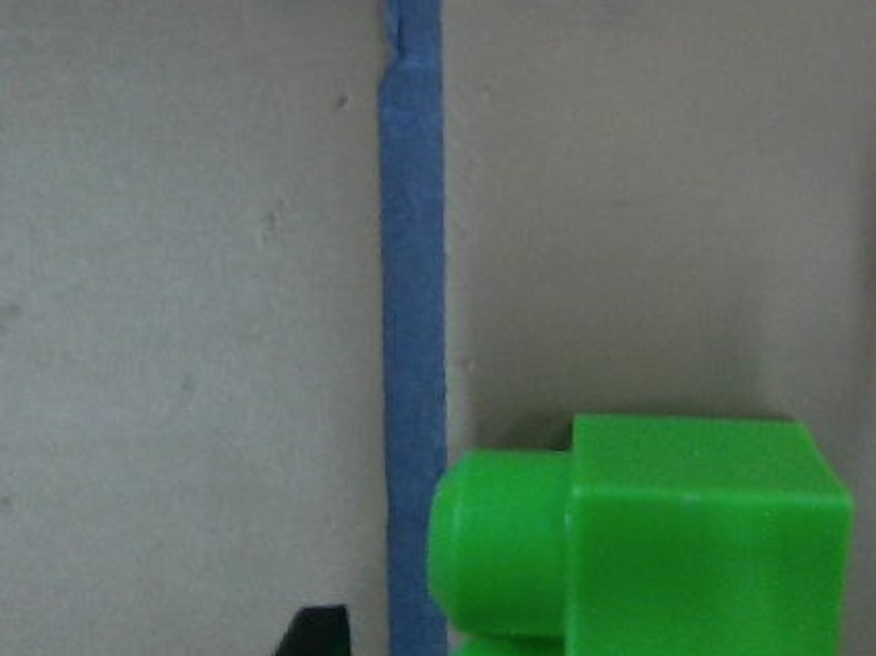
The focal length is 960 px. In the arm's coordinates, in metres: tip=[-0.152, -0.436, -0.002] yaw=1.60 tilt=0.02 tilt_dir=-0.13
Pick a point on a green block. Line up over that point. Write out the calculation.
Green block: at (643, 582)
Spot straight below the gripper: (638, 623)
Offset right in the image ≈ 0.000 m
Offset up in the image ≈ 0.021 m
Image right, in the arm's axes = (cos(yaw), sin(yaw)) = (cos(1.60), sin(1.60)) = (-0.029, 1.000)
Image up, in the arm's axes = (-sin(yaw), cos(yaw)) = (-1.000, -0.029)
Move = offset right × image right + offset up × image up = 0.000 × (-0.029, 1.000) + 0.021 × (-1.000, -0.029) = (-0.021, -0.001) m
New position = tip + move = (-0.152, -0.436) + (-0.021, -0.001) = (-0.173, -0.437) m
Length of the move = √((-0.021)² + (-0.001)²) = 0.021 m
Already lined up (within 0.02 m)? 0.021 ≥ 0.02, so no
